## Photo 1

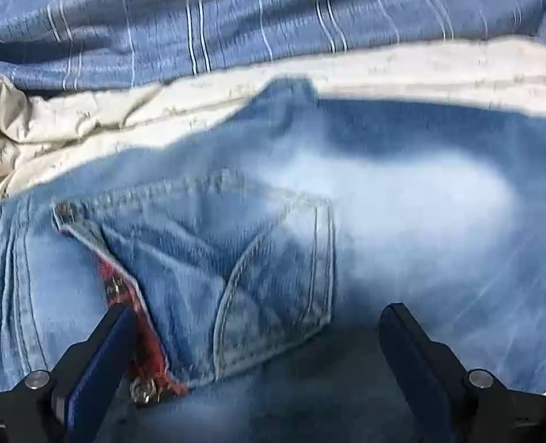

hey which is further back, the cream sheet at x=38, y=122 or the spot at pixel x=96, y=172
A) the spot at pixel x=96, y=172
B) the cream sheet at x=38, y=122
B) the cream sheet at x=38, y=122

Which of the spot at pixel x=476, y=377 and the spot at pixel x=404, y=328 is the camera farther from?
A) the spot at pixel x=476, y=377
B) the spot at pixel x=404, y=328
B) the spot at pixel x=404, y=328

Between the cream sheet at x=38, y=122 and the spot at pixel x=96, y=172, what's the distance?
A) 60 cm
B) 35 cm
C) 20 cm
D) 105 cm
C) 20 cm

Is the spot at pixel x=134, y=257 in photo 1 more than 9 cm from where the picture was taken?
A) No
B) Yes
B) Yes

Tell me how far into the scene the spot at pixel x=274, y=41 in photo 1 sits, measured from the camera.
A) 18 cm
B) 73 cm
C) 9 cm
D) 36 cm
D) 36 cm

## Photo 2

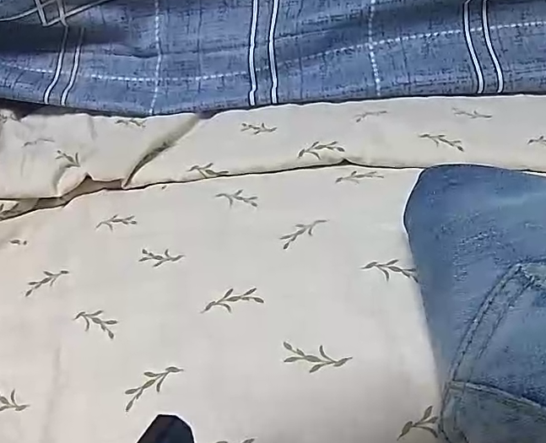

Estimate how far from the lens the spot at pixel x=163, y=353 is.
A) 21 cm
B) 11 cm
A) 21 cm

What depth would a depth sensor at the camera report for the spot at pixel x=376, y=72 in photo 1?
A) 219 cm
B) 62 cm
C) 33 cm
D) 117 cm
C) 33 cm

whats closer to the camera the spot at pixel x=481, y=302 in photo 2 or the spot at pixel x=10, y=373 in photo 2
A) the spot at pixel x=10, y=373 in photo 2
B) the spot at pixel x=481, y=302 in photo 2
B) the spot at pixel x=481, y=302 in photo 2

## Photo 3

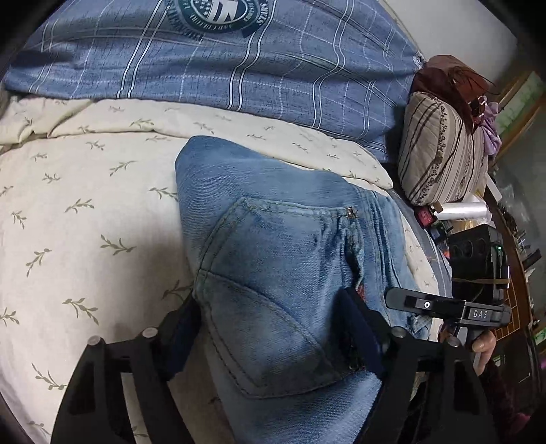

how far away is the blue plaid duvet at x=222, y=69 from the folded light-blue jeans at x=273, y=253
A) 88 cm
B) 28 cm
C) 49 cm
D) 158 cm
B) 28 cm

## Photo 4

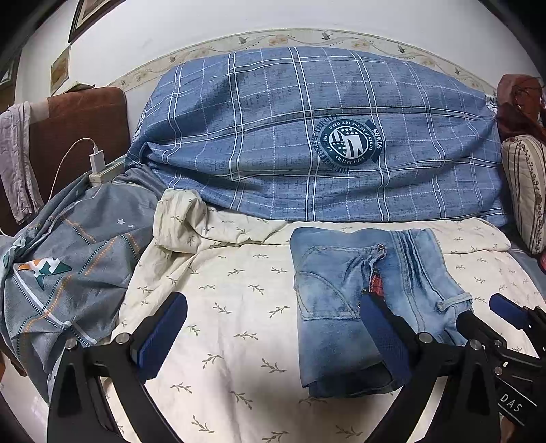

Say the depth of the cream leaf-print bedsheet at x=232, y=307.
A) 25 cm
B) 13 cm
A) 25 cm

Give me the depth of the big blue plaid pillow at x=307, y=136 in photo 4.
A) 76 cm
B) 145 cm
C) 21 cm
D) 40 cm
D) 40 cm

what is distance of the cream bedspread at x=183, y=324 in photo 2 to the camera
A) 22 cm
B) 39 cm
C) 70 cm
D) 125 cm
A) 22 cm

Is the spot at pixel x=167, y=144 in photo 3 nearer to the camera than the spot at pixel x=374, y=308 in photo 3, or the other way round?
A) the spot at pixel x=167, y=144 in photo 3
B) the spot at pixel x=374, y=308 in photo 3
B) the spot at pixel x=374, y=308 in photo 3

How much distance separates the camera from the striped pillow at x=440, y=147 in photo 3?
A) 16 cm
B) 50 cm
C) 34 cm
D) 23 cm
C) 34 cm

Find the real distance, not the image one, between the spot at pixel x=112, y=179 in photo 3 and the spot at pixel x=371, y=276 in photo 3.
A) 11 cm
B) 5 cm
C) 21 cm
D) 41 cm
C) 21 cm

